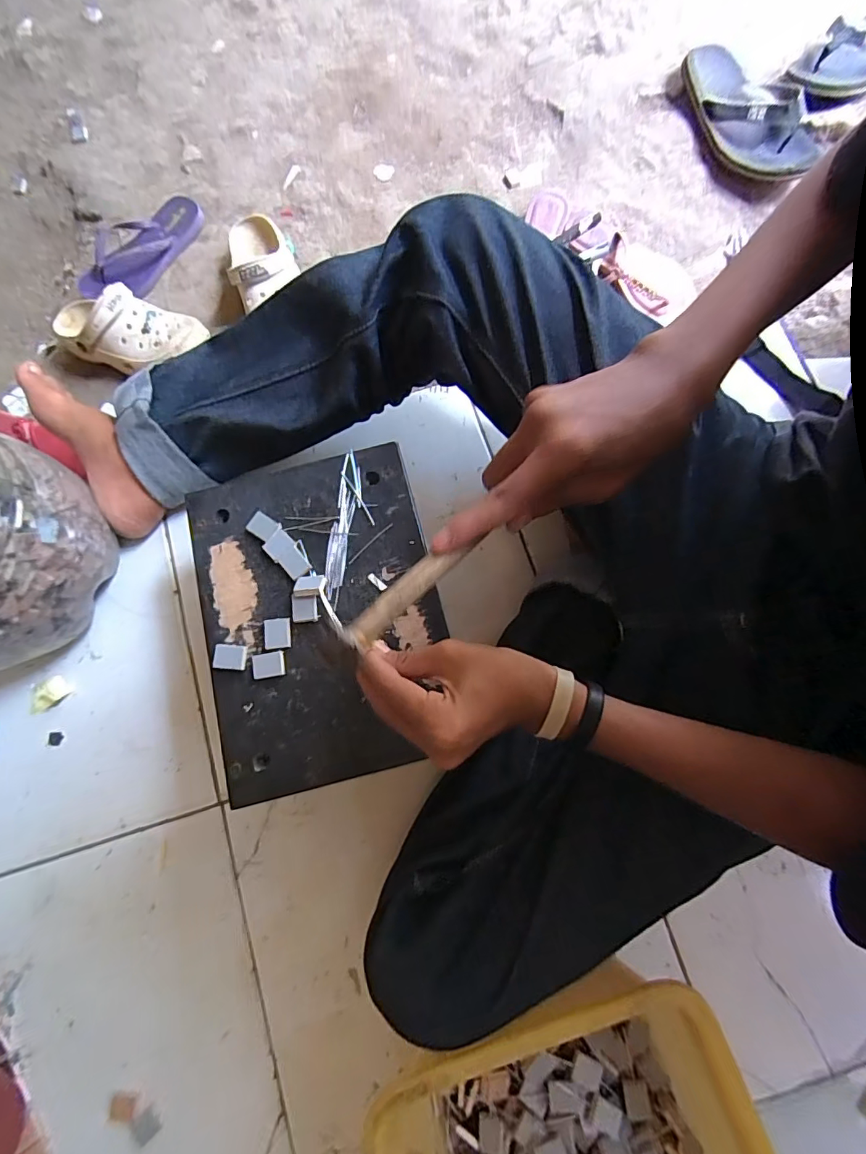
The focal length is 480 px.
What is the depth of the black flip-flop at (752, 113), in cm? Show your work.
Endpoints: (720, 45), (776, 183)
Physical span: about 22.2 cm
Apparent span = sqrt((776 - 720)^2 + (183 - 45)^2) = 149 px
Depth = focal length * physical span / apparent span = 480 * 22.2 / 149 = 71.5 cm
